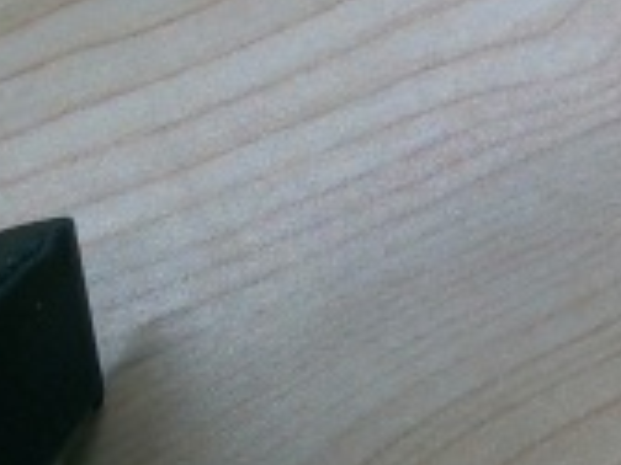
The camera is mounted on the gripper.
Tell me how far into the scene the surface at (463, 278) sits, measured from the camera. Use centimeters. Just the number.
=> 10.0
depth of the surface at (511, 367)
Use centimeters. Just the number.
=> 9.4
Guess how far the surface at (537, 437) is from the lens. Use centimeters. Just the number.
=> 9.0
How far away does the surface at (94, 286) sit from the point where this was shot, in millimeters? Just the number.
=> 106
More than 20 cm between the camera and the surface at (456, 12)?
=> no
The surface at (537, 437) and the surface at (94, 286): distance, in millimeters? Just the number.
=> 58
